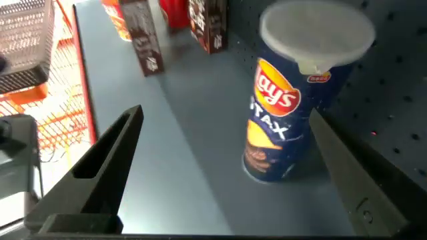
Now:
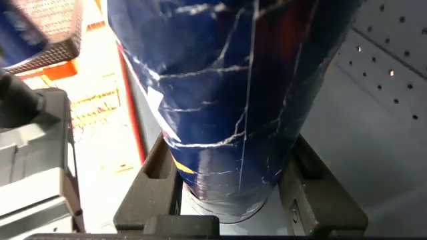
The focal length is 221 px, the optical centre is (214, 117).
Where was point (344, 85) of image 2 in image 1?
hidden
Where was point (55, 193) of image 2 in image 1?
[20, 216]
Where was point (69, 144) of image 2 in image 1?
[35, 168]
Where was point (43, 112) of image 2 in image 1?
[9, 138]
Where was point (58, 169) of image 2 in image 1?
[23, 193]
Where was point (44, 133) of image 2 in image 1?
[10, 159]
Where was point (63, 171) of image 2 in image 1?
[28, 194]
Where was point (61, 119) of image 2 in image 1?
[27, 145]
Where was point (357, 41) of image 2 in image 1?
hidden
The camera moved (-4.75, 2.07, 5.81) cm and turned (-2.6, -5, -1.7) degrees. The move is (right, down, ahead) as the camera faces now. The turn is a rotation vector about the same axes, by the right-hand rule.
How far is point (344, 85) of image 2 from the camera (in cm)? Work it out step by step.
Same point in image 1: hidden, so can't triangulate
Depth by eye ≈ 29.5 cm
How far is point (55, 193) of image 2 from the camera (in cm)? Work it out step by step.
Same point in image 1: (20, 216)
Lens distortion: small
Corrected for the turn = (20, 216) rotated by (2.6, 5, 1.7) degrees = (52, 193)
Disparity in x = 52 - 55 = -3 px, too small to triangulate
Depth by eye ≈ 34.1 cm
